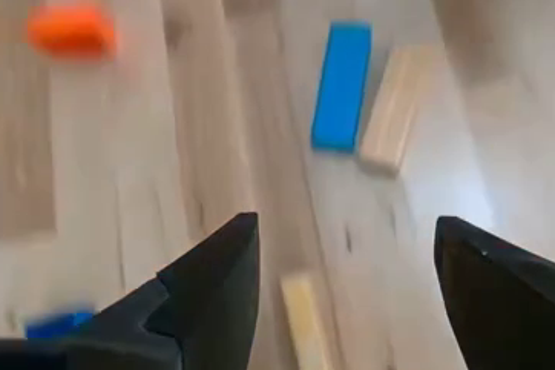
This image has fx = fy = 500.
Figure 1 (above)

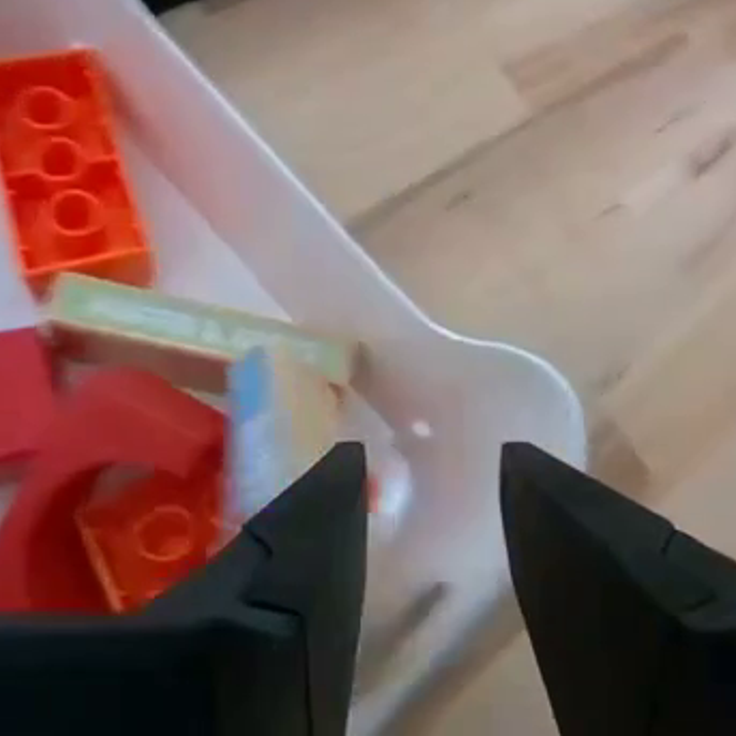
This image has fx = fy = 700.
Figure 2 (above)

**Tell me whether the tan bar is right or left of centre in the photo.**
Left.

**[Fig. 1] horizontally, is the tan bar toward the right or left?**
Right.

